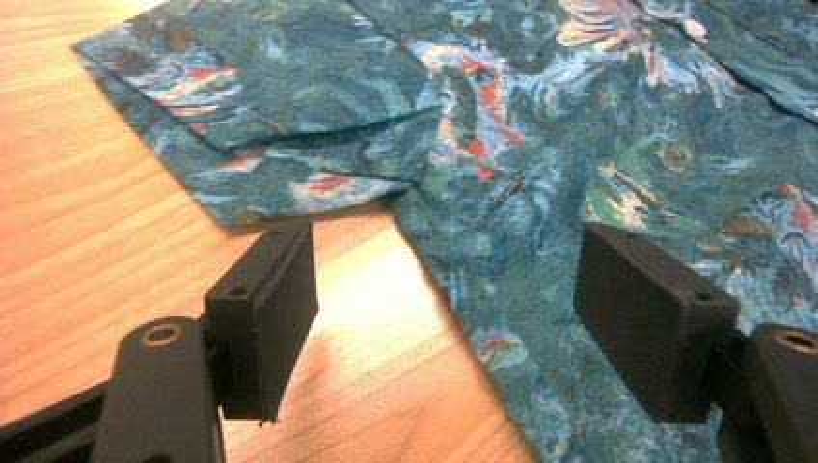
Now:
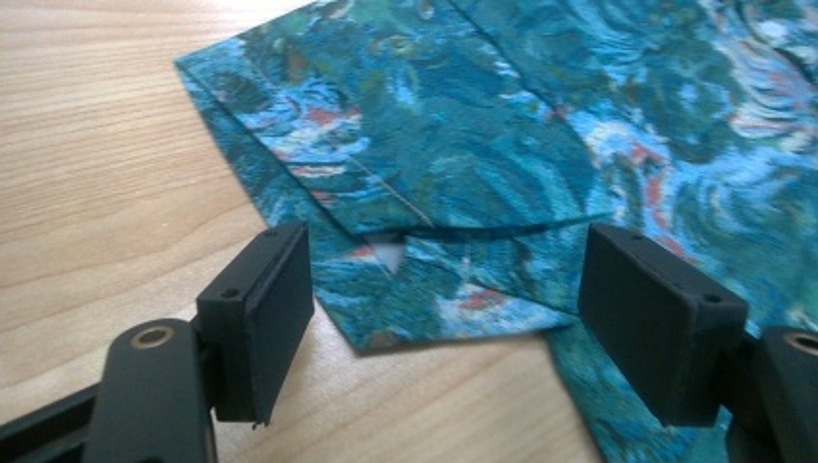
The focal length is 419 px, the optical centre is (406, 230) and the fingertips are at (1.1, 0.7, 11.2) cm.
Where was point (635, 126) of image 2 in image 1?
[471, 48]
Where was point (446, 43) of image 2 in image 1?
[309, 7]
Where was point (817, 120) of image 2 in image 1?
[630, 29]
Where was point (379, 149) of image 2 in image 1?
[250, 91]
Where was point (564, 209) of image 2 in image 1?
[397, 108]
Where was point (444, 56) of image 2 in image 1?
[308, 18]
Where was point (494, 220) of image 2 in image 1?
[339, 124]
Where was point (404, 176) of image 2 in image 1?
[267, 104]
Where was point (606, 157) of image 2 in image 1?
[437, 68]
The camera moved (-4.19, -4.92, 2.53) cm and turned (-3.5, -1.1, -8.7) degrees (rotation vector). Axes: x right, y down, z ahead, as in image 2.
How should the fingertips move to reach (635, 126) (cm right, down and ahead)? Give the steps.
Same point in image 1: (471, 48)
Lens distortion: small
Without the rotation = (471, 48) rotated by (3.5, 1.1, 8.7) degrees = (511, 29)
Parallax in x = 511 - 635 = -124 px
Pixels from centre = 511 - 406 = 105 px
Depth = (focal length × move right - pixels from centre × move ahead) / parallax = (419 × (-4.19) - 105 × 2.53) / (-124) = (-1755.61 - 265.65) / (-124) = -2021.26 / (-124) = 16.3 cm
Right of the camera = (x - centre x) × depth / focal length = (635 - 406) × 16.3 / 419 = 8.9 cm
Down from the camera = (y - centre y) × depth / focal length = (126 - 230) × 16.3 / 419 = -4.0 cm
From the fingertips = (right, down, depth) - fingertips = (8.9, -4.0, 16.3) - (1.1, 0.7, 11.2) = (7.8, -4.7, 5.1) cm
If I closed now, would that point be between the fingertips? no
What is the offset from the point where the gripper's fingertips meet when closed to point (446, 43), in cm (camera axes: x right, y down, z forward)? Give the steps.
Same point in image 1: (309, 7)
Lens distortion: small
Without the rotation = (309, 7) rotated by (3.5, 1.1, 8.7) degrees = (352, -38)
Parallax in x = 352 - 446 = -94 px
Pixels from centre = 352 - 406 = -54 px
Depth = (focal length × move right - pixels from centre × move ahead) / parallax = (419 × (-4.19) - (-54) × 2.53) / (-94) = (-1755.61 - (-136.62)) / (-94) = -1618.99 / (-94) = 17.2 cm
Right of the camera = (x - centre x) × depth / focal length = (446 - 406) × 17.2 / 419 = 1.6 cm
Down from the camera = (y - centre y) × depth / focal length = (43 - 230) × 17.2 / 419 = -7.7 cm
From the fingertips = (right, down, depth) - fingertips = (1.6, -7.7, 17.2) - (1.1, 0.7, 11.2) = (0.5, -8.4, 6.0) cm
If I closed now, would that point be between the fingertips? no
